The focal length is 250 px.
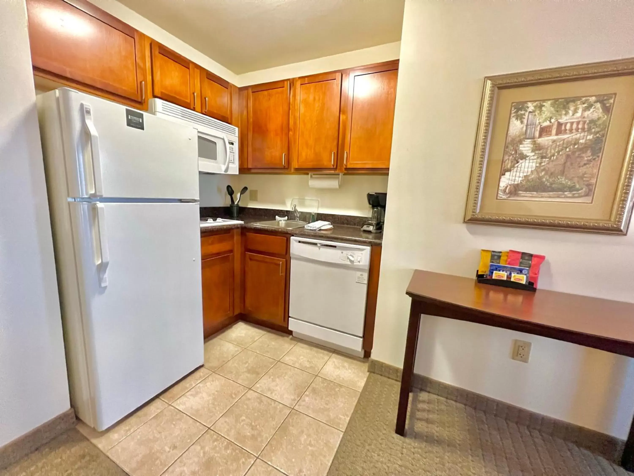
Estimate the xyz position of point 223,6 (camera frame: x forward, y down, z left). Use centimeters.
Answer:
(160, -151, 61)

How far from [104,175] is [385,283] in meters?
1.57

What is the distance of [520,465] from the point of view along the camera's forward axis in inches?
44.5

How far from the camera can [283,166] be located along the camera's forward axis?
7.40 feet

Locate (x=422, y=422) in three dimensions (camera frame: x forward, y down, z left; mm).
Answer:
(1335, 1000, -571)

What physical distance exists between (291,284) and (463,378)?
129 cm

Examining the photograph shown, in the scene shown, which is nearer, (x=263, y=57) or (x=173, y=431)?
(x=173, y=431)

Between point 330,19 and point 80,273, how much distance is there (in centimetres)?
212

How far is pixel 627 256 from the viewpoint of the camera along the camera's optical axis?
109 centimetres

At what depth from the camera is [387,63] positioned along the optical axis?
5.81 ft

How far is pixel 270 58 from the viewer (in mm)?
2230

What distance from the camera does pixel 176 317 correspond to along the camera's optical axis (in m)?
1.46

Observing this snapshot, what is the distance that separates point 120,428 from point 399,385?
5.23 ft

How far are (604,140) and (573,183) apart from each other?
7.7 inches

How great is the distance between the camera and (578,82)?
1.09 m

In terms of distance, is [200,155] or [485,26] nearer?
[485,26]

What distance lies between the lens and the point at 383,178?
86.2 inches

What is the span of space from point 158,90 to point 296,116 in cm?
102

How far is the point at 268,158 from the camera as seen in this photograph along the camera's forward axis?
90.6 inches

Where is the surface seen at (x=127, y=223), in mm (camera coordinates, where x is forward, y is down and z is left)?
(1168, -71, 901)

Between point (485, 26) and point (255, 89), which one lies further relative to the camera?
point (255, 89)

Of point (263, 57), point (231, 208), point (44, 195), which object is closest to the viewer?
point (44, 195)

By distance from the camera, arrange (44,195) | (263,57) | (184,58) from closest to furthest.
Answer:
(44,195) → (184,58) → (263,57)
